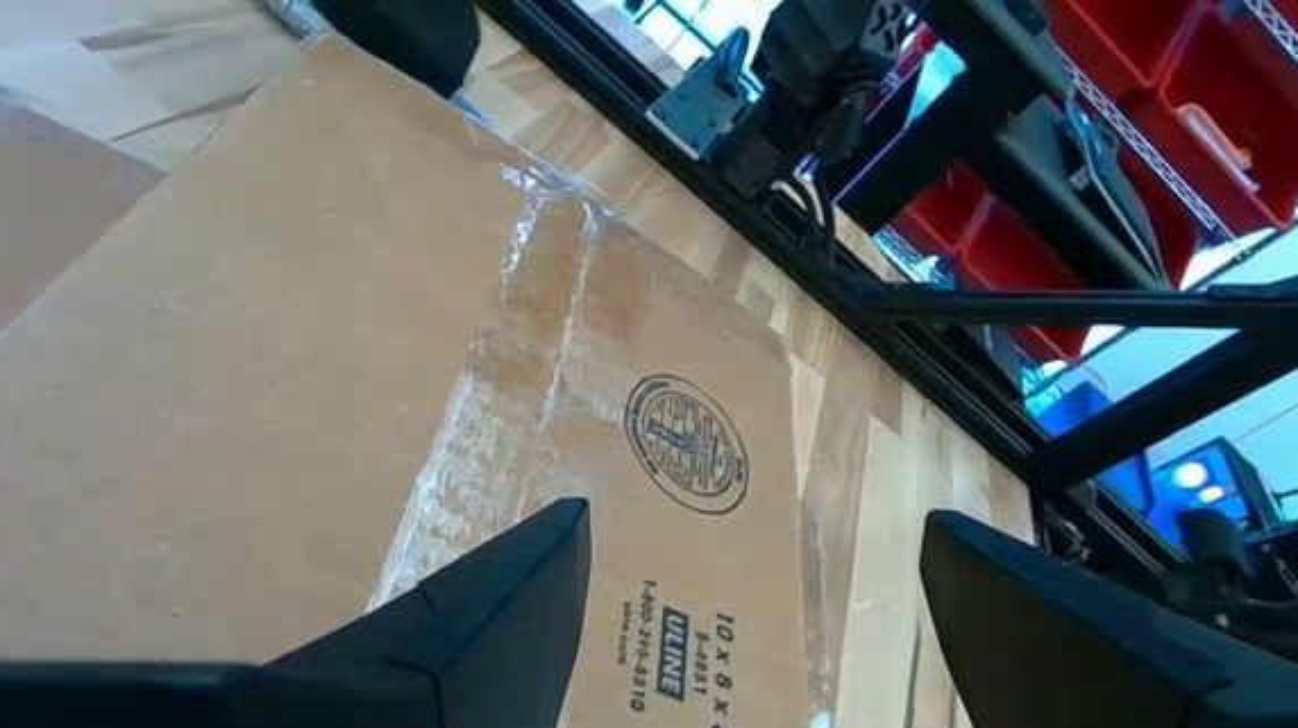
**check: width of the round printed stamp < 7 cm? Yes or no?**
yes

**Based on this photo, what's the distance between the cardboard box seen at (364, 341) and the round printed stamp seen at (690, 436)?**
approx. 11.1 cm

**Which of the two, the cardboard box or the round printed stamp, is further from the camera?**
the round printed stamp

